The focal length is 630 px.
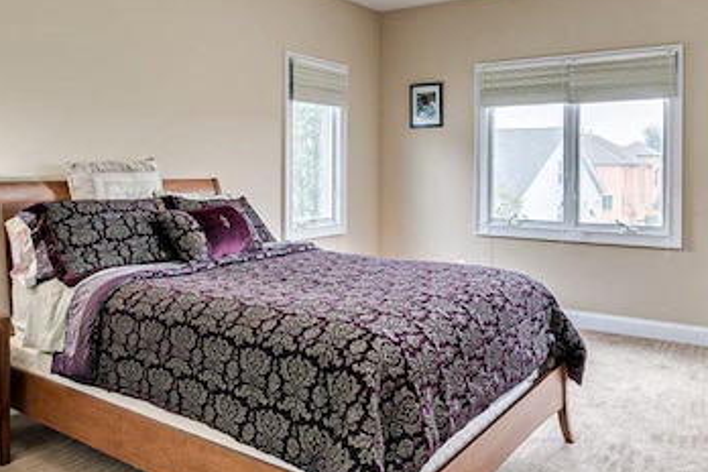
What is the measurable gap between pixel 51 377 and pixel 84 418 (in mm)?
284

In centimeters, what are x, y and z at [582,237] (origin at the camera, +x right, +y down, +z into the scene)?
(179, -1, 507)

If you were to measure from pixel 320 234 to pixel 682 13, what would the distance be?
3.20 metres

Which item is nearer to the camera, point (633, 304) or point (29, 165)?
point (29, 165)

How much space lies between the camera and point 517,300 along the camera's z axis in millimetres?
2696

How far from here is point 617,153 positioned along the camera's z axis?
4.91 metres

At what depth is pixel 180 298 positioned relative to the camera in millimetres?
2381

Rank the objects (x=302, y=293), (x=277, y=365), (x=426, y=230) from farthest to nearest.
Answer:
1. (x=426, y=230)
2. (x=302, y=293)
3. (x=277, y=365)

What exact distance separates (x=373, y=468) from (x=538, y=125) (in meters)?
4.06

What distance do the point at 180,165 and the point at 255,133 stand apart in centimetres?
76

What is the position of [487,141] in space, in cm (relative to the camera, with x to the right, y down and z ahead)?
(115, -84, 548)

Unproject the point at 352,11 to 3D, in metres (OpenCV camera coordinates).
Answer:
(-0.01, -2.06, 5.54)

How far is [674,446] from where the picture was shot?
309cm

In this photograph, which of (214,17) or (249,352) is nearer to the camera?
(249,352)

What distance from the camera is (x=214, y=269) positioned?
289cm

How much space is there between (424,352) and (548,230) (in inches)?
138

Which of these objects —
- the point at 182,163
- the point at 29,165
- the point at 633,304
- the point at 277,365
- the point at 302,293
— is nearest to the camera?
the point at 277,365

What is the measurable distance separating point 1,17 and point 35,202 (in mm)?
952

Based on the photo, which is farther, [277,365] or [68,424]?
[68,424]

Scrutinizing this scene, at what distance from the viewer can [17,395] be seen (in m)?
2.90

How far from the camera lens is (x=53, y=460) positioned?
2794mm

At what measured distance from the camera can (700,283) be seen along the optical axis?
185 inches

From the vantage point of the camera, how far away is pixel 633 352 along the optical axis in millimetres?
4529
